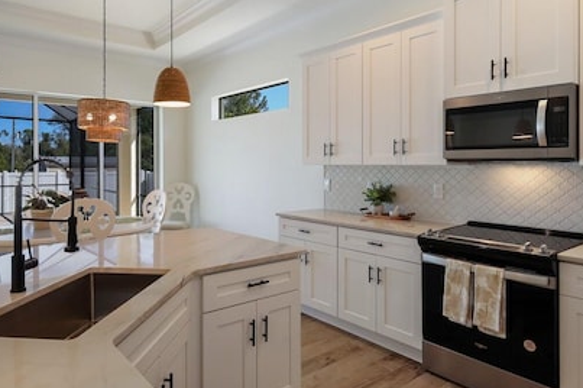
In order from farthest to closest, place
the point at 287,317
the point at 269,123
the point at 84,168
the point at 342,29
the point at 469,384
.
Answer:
the point at 84,168 → the point at 269,123 → the point at 342,29 → the point at 469,384 → the point at 287,317

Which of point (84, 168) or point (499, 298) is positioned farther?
point (84, 168)

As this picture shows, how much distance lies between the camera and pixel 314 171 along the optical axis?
14.1 ft

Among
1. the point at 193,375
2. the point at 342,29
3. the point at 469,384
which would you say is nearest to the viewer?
the point at 193,375

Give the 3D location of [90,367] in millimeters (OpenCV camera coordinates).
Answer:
(-473, 401, 963)

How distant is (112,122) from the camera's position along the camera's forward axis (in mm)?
3873

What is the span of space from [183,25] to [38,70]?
6.60ft

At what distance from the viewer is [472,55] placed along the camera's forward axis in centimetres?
270

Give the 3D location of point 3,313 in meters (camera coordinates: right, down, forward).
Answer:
(-0.94, 0.38, 1.31)

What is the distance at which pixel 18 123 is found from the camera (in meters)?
4.98

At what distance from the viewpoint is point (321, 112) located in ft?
12.4

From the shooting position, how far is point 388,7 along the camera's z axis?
11.7ft

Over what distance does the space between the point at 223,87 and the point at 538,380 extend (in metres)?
4.59

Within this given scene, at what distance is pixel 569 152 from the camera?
2.34m

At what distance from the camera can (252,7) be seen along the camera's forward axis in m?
3.96

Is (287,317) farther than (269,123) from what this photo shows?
No

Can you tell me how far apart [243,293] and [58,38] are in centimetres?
445

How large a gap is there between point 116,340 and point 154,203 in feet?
11.3

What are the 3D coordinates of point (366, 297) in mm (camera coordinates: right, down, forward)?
(559, 771, 3202)

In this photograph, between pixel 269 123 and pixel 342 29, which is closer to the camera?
pixel 342 29

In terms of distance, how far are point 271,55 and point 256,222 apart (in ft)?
6.61

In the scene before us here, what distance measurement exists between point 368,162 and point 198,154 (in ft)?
11.1

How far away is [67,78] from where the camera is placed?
5.15m
